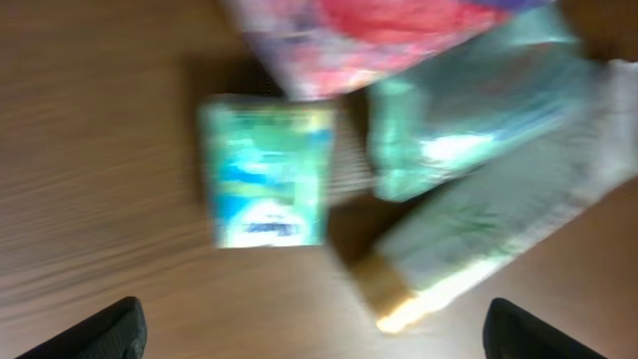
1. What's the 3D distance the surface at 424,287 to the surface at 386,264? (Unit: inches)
Estimated: 0.9 inches.
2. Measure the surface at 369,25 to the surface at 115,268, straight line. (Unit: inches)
Roughly 7.2 inches in a straight line.
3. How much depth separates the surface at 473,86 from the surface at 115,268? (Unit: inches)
Around 1.1 inches deeper.
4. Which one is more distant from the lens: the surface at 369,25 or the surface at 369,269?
That's the surface at 369,269.
